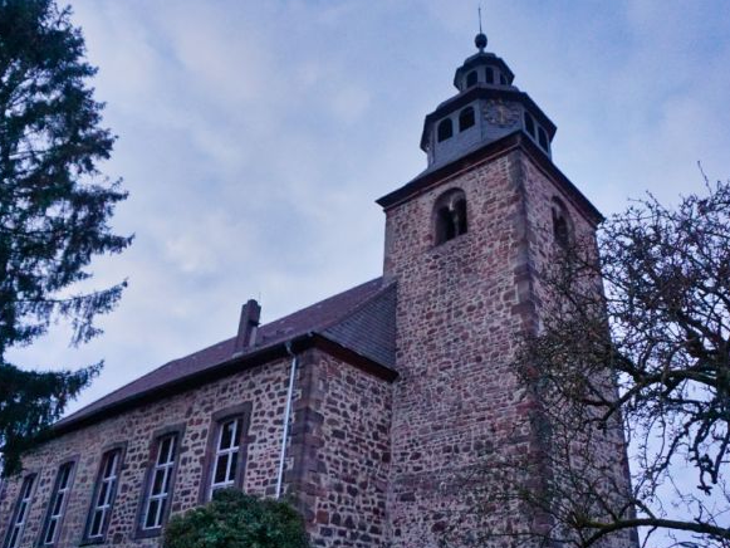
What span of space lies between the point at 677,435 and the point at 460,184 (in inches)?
362

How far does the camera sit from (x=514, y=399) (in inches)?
407

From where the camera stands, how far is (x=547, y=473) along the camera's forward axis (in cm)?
926

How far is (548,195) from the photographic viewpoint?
13.8 metres

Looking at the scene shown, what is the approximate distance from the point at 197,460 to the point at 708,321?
965 cm

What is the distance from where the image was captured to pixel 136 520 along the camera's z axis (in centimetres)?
1245

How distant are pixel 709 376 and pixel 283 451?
6916mm

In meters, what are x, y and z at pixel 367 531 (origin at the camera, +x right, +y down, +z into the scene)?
(0.05, 4.57, 10.72)

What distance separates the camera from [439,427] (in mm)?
11296

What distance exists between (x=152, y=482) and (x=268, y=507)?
462 cm

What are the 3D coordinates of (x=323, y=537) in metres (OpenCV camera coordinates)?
(-0.66, 4.28, 9.84)

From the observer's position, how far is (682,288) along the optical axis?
5587 mm

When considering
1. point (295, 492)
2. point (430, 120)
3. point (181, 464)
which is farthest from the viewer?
point (430, 120)

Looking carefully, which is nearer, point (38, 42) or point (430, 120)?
point (38, 42)

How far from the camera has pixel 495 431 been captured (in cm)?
1038

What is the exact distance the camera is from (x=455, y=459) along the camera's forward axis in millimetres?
10764

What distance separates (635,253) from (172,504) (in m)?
9.86

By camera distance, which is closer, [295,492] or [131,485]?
[295,492]

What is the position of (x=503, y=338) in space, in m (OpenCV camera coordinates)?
(2.60, 1.21, 11.21)

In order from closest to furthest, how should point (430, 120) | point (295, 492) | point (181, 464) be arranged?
point (295, 492) < point (181, 464) < point (430, 120)

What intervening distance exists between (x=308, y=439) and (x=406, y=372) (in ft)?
9.80

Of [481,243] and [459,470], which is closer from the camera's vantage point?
[459,470]

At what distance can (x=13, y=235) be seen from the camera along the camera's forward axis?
10130 millimetres
